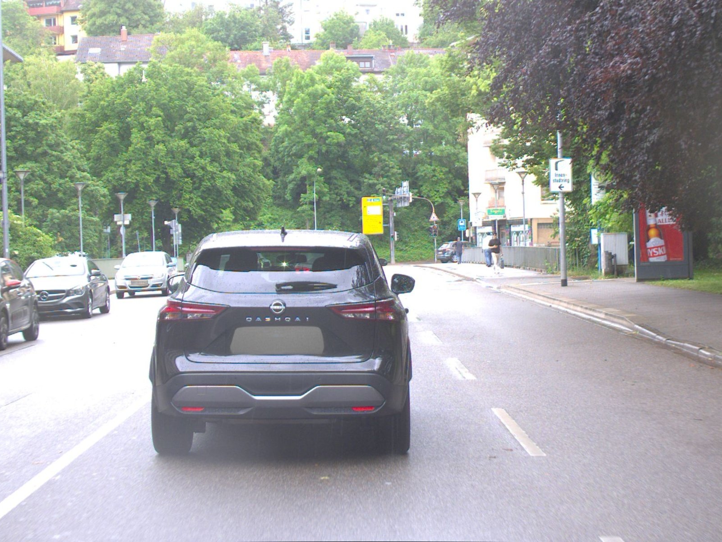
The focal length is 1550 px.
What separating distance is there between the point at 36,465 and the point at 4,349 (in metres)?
14.0

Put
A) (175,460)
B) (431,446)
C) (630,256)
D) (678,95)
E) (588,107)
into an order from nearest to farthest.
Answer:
1. (175,460)
2. (431,446)
3. (678,95)
4. (588,107)
5. (630,256)

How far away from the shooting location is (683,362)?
19318mm

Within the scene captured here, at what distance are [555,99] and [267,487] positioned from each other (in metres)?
25.6

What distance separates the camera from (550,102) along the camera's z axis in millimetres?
31111

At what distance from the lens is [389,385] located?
998cm

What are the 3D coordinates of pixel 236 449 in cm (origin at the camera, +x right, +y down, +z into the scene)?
(-80, 114, 994)

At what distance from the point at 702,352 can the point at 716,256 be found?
27.3 m

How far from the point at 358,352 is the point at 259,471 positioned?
1007mm

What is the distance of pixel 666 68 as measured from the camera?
2128 centimetres

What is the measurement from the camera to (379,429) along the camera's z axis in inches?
401

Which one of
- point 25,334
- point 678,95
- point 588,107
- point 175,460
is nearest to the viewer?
point 175,460

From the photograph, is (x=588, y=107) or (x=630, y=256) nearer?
(x=588, y=107)

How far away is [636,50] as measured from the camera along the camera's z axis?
22687 millimetres

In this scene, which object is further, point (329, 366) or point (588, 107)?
point (588, 107)

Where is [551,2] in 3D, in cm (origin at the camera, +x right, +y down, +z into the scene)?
(381, -533, 3095)

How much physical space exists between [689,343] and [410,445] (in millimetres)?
12355

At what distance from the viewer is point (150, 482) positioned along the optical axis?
9.95m

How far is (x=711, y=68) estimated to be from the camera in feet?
69.1

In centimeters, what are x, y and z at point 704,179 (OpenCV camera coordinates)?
(796, -211, 3580)

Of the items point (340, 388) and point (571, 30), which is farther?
point (571, 30)

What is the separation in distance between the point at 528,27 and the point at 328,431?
2165cm

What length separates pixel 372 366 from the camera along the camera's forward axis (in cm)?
996
